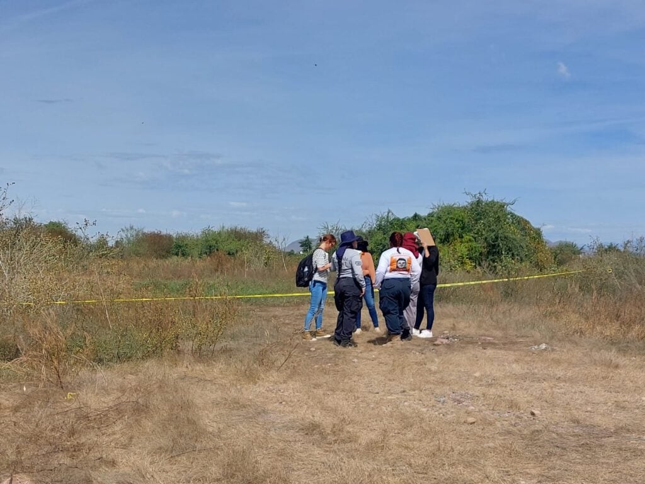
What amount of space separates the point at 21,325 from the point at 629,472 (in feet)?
26.4

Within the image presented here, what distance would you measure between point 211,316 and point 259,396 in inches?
103

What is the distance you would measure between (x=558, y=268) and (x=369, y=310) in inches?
345

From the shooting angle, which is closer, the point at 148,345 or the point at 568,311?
the point at 148,345

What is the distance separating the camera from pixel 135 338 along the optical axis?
31.4ft

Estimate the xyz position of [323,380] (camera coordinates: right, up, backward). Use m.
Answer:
(0.01, -1.70, -8.51)

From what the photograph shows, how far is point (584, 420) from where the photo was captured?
6898mm

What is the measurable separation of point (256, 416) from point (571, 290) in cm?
1038

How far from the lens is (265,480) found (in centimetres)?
528

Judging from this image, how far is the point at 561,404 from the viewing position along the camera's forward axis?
24.5ft

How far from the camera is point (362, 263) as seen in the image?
1152 cm

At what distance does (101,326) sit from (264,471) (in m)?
5.72

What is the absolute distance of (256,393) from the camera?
26.1 feet

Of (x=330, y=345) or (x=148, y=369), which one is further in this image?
(x=330, y=345)

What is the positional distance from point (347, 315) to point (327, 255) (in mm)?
1129

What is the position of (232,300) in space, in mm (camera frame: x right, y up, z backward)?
(-1459, -941, -11180)

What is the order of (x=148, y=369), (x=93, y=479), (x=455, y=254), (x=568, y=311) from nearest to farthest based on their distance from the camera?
(x=93, y=479), (x=148, y=369), (x=568, y=311), (x=455, y=254)

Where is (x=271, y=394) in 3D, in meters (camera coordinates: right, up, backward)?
(-0.59, -1.74, -7.90)

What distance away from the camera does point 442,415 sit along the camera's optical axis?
7.05 metres

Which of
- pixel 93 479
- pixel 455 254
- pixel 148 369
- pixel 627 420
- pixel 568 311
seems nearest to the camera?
pixel 93 479

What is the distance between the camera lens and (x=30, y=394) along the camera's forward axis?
757cm

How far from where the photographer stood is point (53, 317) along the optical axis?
9.08m

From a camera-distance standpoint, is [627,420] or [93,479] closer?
[93,479]
